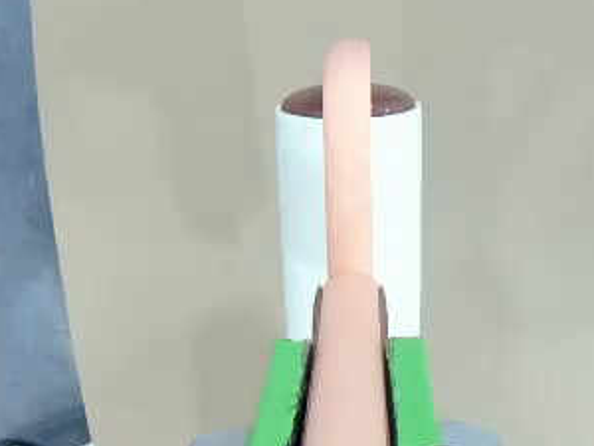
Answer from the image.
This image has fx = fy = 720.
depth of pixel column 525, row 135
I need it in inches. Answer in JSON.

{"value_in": 16}

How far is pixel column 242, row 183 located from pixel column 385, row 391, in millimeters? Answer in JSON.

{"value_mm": 231}

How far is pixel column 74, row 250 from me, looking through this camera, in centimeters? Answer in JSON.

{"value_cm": 33}

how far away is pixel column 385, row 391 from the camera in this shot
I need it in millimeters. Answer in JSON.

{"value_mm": 132}

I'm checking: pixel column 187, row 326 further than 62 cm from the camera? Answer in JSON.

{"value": false}

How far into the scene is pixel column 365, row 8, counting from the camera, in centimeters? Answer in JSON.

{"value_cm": 37}

